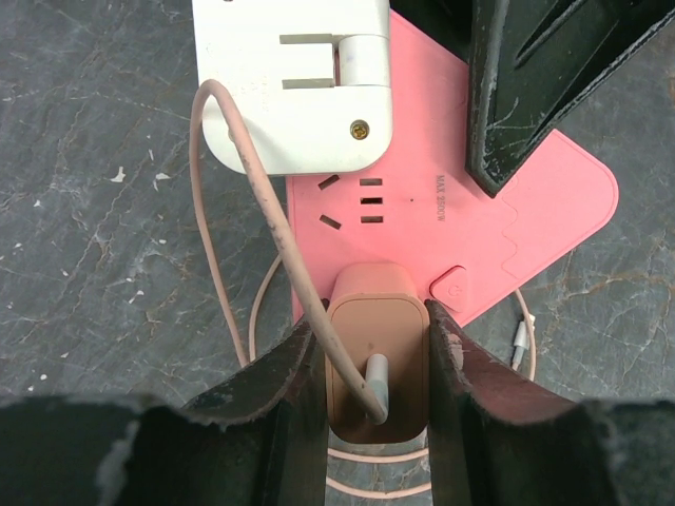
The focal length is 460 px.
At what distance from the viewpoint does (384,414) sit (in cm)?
10.6

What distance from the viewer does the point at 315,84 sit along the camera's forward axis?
132 millimetres

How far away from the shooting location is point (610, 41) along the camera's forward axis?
0.418 ft

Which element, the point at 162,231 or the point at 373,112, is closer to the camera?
the point at 373,112

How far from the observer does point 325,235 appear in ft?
0.50

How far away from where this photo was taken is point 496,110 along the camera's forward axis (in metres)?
0.12

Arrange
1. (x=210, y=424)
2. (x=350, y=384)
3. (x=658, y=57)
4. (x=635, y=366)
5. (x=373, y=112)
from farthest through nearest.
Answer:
(x=658, y=57) → (x=635, y=366) → (x=373, y=112) → (x=350, y=384) → (x=210, y=424)

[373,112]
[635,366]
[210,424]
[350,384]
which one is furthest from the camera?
[635,366]

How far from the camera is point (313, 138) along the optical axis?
0.13 m

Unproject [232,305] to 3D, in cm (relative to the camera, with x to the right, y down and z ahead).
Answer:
(-5.7, 2.9, 26.0)

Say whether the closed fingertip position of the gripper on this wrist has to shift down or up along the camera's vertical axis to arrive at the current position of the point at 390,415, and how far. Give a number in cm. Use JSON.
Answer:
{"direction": "down", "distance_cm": 2.4}

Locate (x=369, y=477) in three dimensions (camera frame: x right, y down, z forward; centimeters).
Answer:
(1.7, 11.4, 23.0)

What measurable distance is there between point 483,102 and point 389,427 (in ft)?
0.30

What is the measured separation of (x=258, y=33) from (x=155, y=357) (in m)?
0.18

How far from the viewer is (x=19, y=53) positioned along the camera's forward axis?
1.045 ft

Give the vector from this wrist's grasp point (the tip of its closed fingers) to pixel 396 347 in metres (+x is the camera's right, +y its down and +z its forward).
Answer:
(0.001, 0.005, -0.032)

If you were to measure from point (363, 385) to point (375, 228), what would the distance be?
6.1 centimetres

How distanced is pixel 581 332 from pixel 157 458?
269mm

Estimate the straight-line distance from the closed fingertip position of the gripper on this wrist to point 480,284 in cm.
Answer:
3.7

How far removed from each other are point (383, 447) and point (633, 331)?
16.1 centimetres

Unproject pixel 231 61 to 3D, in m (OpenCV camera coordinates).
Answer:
(-0.029, -0.053, 0.129)

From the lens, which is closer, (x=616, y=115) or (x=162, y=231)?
(x=162, y=231)

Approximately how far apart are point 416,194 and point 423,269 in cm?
2.6

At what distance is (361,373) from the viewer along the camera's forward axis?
11.7 centimetres

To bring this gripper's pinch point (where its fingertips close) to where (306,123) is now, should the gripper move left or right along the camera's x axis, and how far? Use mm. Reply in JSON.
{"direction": "left", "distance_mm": 23}

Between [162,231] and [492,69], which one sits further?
[162,231]

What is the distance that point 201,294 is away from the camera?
0.862 ft
